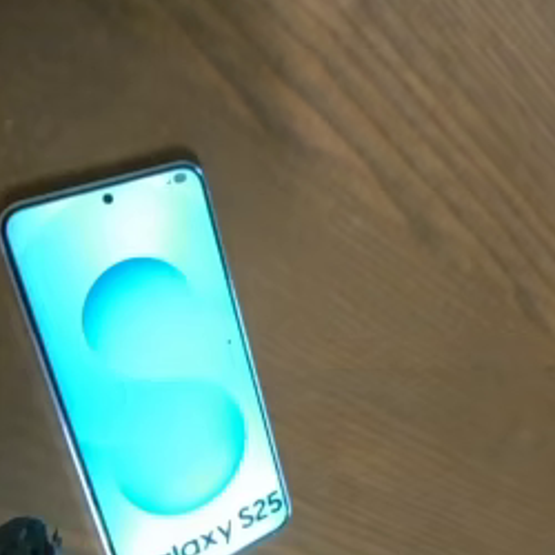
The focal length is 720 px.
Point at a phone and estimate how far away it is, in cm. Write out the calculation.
Position in the image: (114, 254)
Endpoints: (58, 409), (250, 357)
Size in the image = sqrt((250 - 58)^2 + (409 - 357)^2) = 199 px
True size ≈ 6.8 cm
Distance = focal length * true size / size in the image = 720 * 6.8 / 199 = 24.6 cm
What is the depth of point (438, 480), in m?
0.34
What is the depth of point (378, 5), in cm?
29.6
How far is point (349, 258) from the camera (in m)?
0.30
